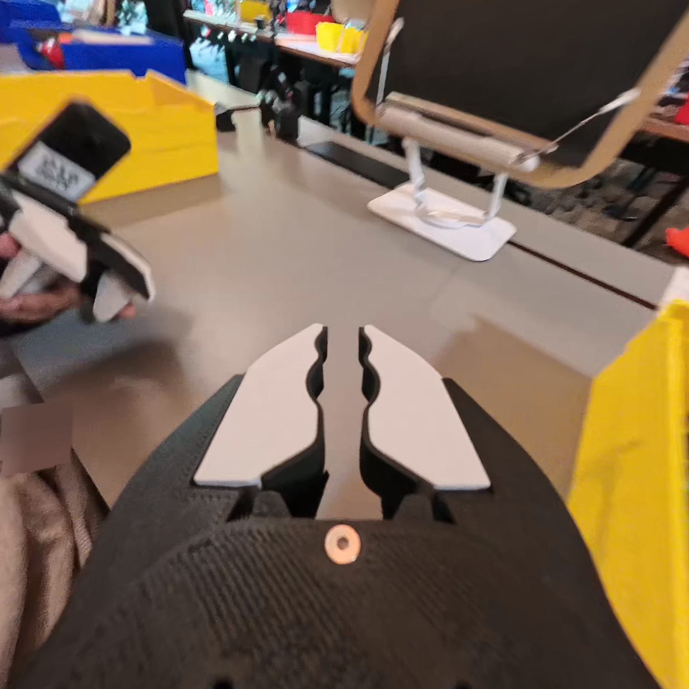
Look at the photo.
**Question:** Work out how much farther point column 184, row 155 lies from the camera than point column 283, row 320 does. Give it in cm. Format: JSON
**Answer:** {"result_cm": 15.1}

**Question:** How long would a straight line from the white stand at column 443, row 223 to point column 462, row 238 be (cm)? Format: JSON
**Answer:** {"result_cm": 4.1}

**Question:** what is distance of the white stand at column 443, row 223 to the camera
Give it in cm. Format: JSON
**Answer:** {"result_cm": 48.2}

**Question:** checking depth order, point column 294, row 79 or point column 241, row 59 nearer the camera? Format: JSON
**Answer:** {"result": "point column 294, row 79"}

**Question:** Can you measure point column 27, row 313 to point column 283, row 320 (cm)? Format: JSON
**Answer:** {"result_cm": 20.5}

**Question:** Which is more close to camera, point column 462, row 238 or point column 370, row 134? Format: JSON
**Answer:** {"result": "point column 462, row 238"}

